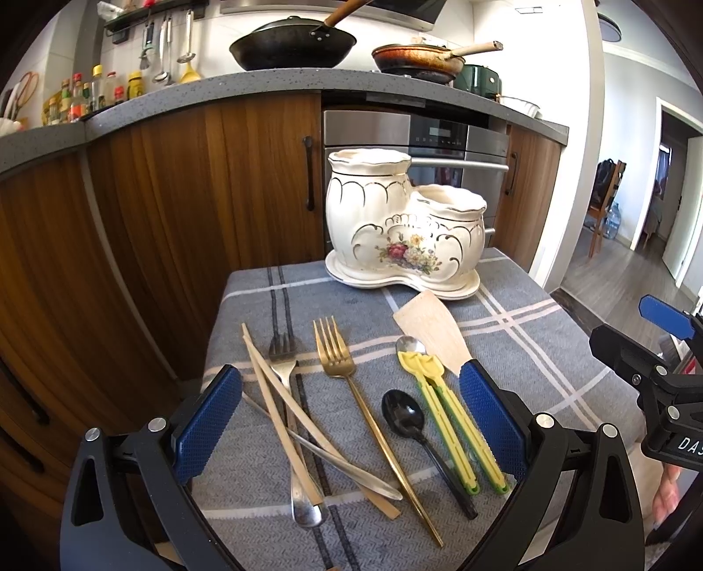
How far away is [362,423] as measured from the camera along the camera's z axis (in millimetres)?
186

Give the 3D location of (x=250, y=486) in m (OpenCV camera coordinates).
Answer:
(-0.068, 0.132, 0.138)

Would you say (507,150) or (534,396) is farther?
(507,150)

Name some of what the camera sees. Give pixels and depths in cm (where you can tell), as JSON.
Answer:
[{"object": "white ceramic two-pot holder", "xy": [402, 226], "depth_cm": 25.5}, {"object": "silver fork", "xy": [286, 382], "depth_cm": 20.2}, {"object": "black wok", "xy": [291, 45]}, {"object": "wooden spatula", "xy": [433, 327], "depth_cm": 24.9}, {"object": "black spoon", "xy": [406, 417], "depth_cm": 17.9}, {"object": "grey checked cloth", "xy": [519, 351], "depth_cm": 23.7}]

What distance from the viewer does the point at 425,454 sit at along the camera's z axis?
0.16m

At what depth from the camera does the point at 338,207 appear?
25.6cm

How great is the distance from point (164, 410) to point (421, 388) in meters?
0.62

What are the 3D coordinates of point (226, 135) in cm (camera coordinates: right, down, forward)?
(-21.9, -27.2, 38.1)

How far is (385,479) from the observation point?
148mm

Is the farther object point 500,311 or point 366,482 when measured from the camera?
point 500,311

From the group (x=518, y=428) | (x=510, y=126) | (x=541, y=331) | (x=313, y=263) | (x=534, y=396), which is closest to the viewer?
(x=518, y=428)

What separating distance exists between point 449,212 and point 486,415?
0.632 ft

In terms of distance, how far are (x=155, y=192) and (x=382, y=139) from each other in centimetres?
46.5

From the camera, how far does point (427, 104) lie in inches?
22.70

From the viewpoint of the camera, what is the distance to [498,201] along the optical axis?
76.0 centimetres

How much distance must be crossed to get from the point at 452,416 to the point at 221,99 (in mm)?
528

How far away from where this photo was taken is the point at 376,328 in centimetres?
26.6

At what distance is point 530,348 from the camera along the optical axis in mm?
238
